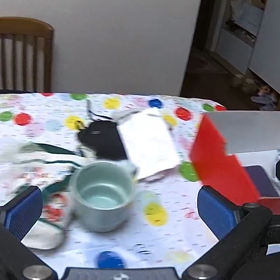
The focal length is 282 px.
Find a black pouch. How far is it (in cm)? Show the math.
Position in the image: (104, 139)
Opposite edges: (86, 147), (120, 136)
Apparent size = √((120 − 86)² + (147 − 136)²) = 36 px
Physical size ≈ 6.9 cm
Distance = focal length × physical size / apparent size = 282 × 6.9 / 36 = 54.1 cm
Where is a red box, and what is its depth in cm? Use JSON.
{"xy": [217, 161], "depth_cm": 44.5}
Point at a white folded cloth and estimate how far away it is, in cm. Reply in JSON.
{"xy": [149, 143], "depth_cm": 50.5}
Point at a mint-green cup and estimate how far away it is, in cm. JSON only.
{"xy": [102, 199], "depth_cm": 42.7}
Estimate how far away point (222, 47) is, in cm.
301.9
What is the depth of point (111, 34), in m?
1.302
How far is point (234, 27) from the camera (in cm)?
286.1
